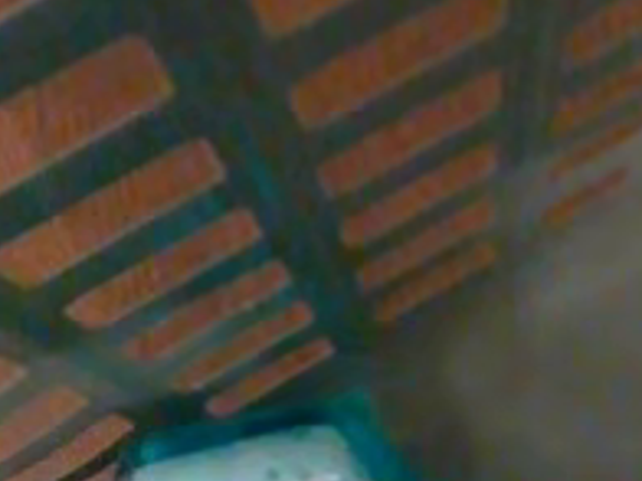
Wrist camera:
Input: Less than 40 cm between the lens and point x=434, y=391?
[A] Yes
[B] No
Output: [A] Yes
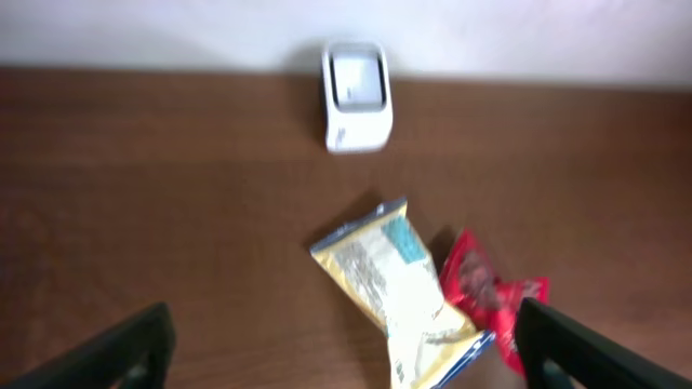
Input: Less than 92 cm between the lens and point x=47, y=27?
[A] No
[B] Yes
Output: [B] Yes
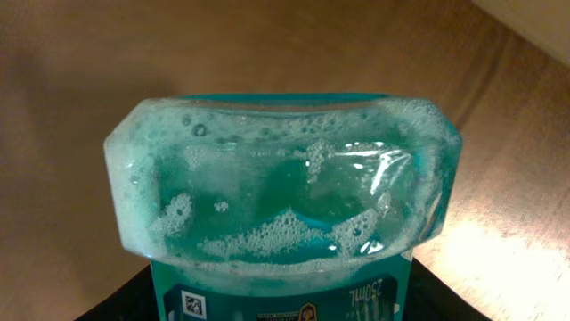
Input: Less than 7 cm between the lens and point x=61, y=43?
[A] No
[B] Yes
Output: [A] No
